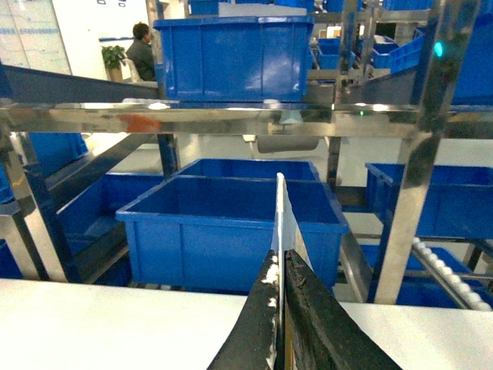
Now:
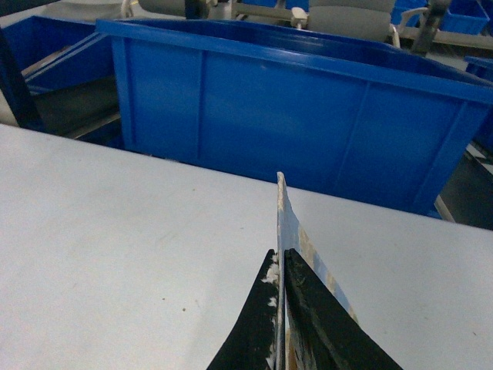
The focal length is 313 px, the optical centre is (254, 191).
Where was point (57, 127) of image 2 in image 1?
[84, 272]
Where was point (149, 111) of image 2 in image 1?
[149, 257]
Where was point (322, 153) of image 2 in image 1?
[258, 268]
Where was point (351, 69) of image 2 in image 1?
[262, 225]
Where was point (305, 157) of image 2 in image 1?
[249, 272]
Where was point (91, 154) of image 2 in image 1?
[118, 294]
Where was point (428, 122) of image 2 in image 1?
[311, 244]
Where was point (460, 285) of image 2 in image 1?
hidden
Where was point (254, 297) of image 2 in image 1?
on the gripper
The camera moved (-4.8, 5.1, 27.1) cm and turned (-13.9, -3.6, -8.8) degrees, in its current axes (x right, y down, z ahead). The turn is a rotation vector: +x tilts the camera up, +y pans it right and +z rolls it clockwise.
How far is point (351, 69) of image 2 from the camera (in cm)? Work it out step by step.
Same point in image 1: (262, 225)
Lens distortion: small
Without the rotation = (262, 225) rotated by (13.9, 3.6, 8.8) degrees = (282, 151)
Shift in y = 151 - 69 = 82 px
Pixels from centre = 151 - 191 = -40 px
Depth = (focal length · move down - pixels from centre · move ahead) / shift = (313 · 5.1 - (-40) · 27.1) / 82 = (1596.3 - (-1084)) / 82 = 2680.3 / 82 = 32.7 cm
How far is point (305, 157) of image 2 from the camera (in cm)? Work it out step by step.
Same point in image 1: (249, 272)
Lens distortion: small
Without the rotation = (249, 272) rotated by (13.9, 3.6, 8.8) degrees = (262, 194)
Shift in x = 262 - 305 = -43 px
Pixels from centre = 262 - 254 = 8 px
Depth = (focal length · move right - pixels from centre · move ahead) / shift = (313 · (-4.8) - 8 · 27.1) / (-43) = (-1502.4 - 216.8) / (-43) = -1719.2 / (-43) = 40.0 cm
